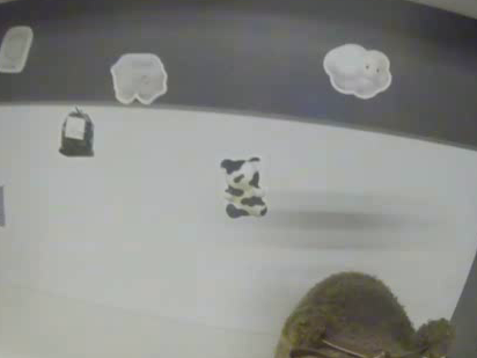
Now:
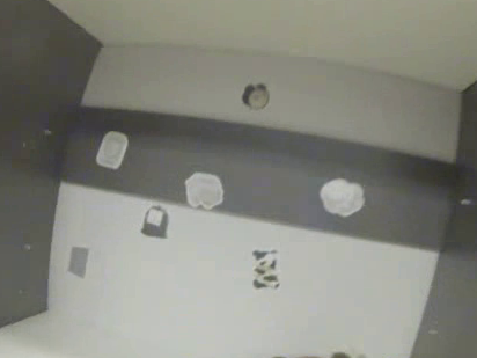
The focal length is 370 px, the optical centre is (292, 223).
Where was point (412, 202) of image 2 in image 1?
[463, 82]
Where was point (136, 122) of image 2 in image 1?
[43, 6]
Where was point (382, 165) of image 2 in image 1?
[414, 26]
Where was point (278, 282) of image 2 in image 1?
[264, 206]
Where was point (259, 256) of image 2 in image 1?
[232, 168]
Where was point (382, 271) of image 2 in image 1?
[421, 185]
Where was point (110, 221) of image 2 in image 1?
[22, 144]
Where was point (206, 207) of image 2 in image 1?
[144, 102]
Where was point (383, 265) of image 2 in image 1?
[423, 177]
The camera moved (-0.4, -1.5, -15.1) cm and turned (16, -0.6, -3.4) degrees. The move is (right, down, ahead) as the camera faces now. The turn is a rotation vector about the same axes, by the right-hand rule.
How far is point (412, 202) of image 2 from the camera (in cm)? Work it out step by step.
Match in image 1: (463, 82)
Lens distortion: too large to triangulate
Depth ≈ 41.2 cm
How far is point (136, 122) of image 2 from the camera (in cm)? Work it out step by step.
Match in image 1: (43, 6)
Lens distortion: too large to triangulate
Depth ≈ 41.1 cm
